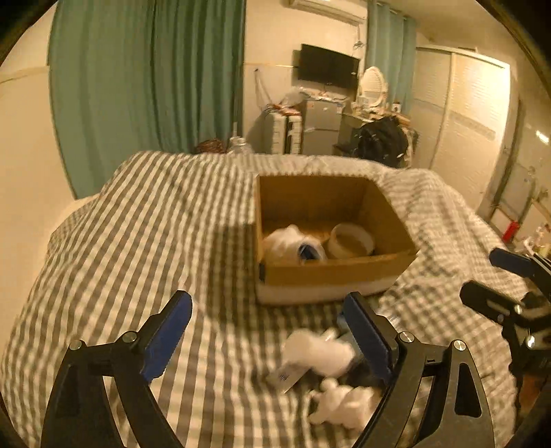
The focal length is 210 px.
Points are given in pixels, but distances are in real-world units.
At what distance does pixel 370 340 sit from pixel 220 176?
1.374 ft

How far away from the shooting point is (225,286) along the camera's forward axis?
305 millimetres

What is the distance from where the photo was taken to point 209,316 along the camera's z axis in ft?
0.802

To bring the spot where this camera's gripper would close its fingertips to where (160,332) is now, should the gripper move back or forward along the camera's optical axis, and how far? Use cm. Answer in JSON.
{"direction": "back", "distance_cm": 5.7}

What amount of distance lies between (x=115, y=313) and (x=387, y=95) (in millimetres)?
3008

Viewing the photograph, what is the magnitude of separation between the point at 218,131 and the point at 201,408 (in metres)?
2.397

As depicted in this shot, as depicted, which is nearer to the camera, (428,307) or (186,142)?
(428,307)

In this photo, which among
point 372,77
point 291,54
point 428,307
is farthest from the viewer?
point 372,77

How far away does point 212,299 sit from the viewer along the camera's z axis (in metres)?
0.272

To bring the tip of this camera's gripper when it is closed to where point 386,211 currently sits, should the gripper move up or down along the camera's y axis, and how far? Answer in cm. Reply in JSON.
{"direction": "up", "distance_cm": 7.5}

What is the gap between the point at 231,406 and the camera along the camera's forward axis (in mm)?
140

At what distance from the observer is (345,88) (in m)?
1.840

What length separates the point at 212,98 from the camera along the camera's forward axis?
72.22 inches

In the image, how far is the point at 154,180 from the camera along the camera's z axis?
1.112ft

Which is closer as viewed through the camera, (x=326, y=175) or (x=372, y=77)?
(x=326, y=175)

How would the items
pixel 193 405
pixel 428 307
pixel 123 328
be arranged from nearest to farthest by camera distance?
pixel 193 405
pixel 123 328
pixel 428 307

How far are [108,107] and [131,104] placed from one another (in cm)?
38.2

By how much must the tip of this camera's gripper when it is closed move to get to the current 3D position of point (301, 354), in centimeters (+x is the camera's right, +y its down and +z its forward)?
(3.1, 7.0, 3.5)

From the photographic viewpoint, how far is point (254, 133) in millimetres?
2087

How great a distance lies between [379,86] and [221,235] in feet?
8.875

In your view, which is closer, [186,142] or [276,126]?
[276,126]

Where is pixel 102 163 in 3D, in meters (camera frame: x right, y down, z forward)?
(-0.866, -0.381, 0.814)

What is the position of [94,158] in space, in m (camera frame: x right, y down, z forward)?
(-0.850, -0.383, 0.735)

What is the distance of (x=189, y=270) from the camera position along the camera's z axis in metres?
0.285

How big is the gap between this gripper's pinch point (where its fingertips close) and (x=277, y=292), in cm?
12.5

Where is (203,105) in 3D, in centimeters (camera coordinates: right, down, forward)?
(-66.1, -135.4, 184.5)

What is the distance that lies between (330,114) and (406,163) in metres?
0.857
